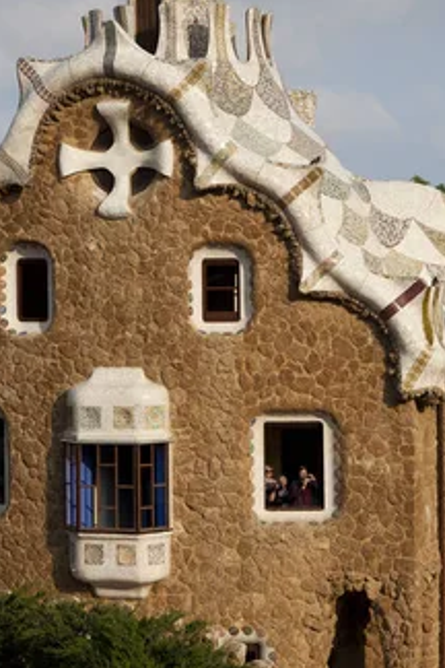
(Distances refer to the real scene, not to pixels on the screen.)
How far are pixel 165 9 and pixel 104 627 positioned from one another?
10640 millimetres

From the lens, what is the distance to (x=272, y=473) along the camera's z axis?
21.1m

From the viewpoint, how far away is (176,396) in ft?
66.7

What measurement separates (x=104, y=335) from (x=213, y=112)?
3.13 m

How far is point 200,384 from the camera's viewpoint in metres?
20.3

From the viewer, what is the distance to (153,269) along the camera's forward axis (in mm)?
20285

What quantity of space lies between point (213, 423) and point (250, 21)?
6.25m

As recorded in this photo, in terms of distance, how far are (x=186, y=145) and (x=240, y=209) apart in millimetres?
1035

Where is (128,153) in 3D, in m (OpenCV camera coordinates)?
(-1.18, -2.27, 20.32)

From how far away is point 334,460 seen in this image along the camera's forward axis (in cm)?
2013

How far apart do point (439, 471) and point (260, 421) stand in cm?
254

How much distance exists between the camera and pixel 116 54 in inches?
791

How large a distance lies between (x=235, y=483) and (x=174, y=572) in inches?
54.4

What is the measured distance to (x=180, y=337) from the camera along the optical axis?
798 inches

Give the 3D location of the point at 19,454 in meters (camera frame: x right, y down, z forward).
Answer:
(-2.64, 1.56, 21.04)

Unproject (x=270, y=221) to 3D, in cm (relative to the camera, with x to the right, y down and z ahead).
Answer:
(60, -139, 1997)

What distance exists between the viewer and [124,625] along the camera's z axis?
14655 millimetres

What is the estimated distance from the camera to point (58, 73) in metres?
20.5
